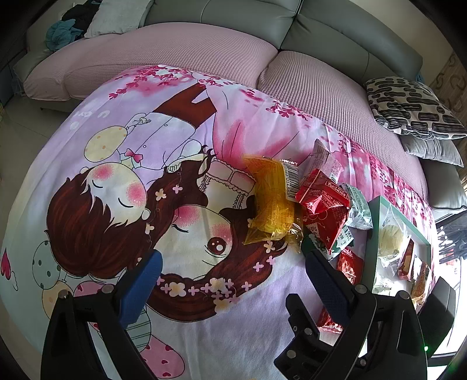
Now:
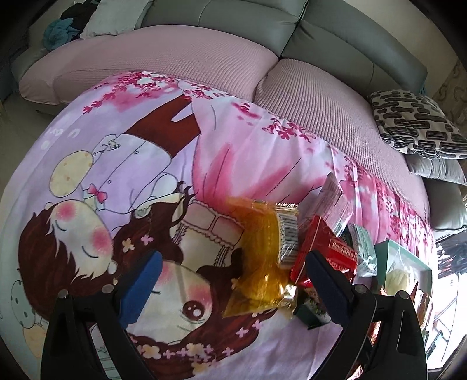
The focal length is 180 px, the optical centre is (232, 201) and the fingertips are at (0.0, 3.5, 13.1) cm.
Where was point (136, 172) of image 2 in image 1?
[167, 139]
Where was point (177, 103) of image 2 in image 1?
[194, 89]
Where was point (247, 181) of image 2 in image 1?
[256, 147]
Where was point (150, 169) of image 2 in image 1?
[178, 137]
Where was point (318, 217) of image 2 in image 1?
[316, 170]
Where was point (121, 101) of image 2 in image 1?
[144, 88]
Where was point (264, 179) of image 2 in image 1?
[269, 146]
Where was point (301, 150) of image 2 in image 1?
[299, 126]
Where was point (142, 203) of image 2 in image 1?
[173, 161]
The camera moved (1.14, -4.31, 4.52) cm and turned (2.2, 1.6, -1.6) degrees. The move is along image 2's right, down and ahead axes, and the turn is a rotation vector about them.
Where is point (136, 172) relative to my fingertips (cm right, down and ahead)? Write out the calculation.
Match in image 1: (167, 139)
Lens distortion: too large to triangulate
Depth ≈ 16.3 cm
Right of the camera ≈ -9.8 cm
Down from the camera ≈ -3.0 cm
From the fingertips = (right, down, depth) - fingertips = (-9.8, -3.0, 16.3) - (0.0, 3.5, 13.1) = (-9.8, -6.5, 3.2) cm
Would closing now pinch that exact spot? no
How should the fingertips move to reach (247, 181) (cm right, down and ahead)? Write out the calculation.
Match in image 1: (256, 147)
Lens distortion: too large to triangulate
Depth ≈ 19.9 cm
Right of the camera = (x - centre x) · depth / focal length = (247 - 232) · 19.9 / 180 = 1.7 cm
Down from the camera = (y - centre y) · depth / focal length = (181 - 201) · 19.9 / 180 = -2.2 cm
From the fingertips = (right, down, depth) - fingertips = (1.7, -2.2, 19.9) - (0.0, 3.5, 13.1) = (1.7, -5.7, 6.8) cm
Would closing now pinch that exact spot? no
